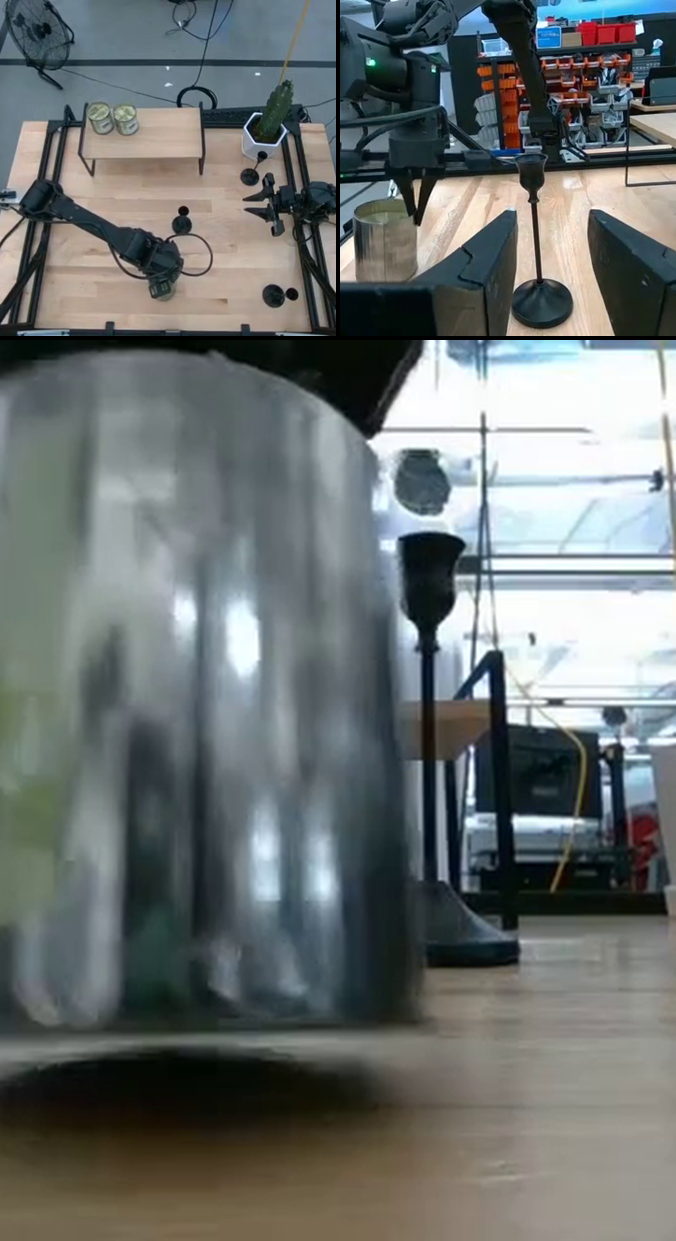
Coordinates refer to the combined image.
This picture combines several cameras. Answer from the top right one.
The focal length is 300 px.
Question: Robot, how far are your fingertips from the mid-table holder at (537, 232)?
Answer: Roughly 19.4 cm

